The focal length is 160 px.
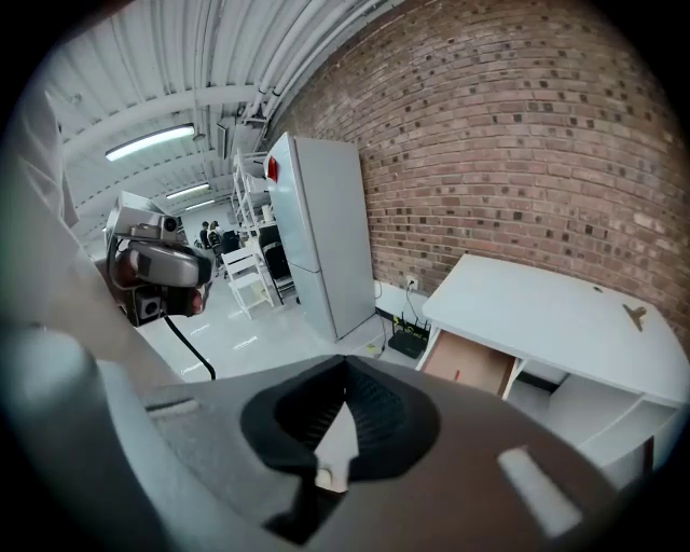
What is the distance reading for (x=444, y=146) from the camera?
0.672 metres

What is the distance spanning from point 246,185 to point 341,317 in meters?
1.935

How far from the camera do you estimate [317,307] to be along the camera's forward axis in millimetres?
1277

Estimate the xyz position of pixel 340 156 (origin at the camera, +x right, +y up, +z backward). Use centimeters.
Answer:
(-4.1, 80.6, -96.9)

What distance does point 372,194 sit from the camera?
1204 mm

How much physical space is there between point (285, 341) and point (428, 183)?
67.80 inches

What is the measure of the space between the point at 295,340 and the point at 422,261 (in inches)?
50.77

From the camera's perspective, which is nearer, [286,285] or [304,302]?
[304,302]

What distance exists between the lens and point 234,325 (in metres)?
1.761

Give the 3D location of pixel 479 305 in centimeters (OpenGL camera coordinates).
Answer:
(42.9, -10.0, -43.4)

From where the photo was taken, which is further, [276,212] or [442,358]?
[276,212]

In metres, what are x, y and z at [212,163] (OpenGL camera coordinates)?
(-3.463, 2.900, -3.013)

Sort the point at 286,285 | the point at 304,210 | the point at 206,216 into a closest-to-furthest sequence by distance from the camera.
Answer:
the point at 304,210 < the point at 286,285 < the point at 206,216

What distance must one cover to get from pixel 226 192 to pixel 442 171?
5867 millimetres

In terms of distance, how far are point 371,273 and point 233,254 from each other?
1486mm

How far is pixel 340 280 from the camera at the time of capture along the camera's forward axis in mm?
1216

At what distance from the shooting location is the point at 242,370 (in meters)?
1.155

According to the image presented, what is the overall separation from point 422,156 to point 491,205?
1.592 feet

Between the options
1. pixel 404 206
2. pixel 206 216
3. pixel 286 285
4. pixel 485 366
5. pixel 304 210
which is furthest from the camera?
pixel 206 216

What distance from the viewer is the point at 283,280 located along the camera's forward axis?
2108 mm

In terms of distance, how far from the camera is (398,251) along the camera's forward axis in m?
1.228

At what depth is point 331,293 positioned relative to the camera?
3.885 ft

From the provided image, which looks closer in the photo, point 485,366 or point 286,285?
point 485,366
